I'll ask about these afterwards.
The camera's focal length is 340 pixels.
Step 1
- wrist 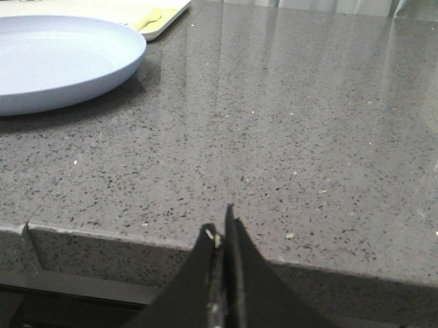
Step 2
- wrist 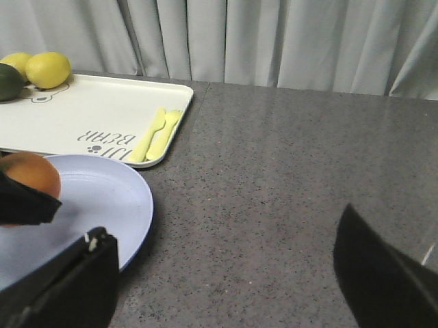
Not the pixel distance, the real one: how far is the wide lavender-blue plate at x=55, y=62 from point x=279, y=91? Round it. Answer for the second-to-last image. 24 cm
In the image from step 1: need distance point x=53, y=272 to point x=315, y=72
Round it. 33 cm
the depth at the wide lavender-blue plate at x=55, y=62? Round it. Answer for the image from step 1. 36 cm
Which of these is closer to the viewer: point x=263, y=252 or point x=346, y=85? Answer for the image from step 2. point x=263, y=252
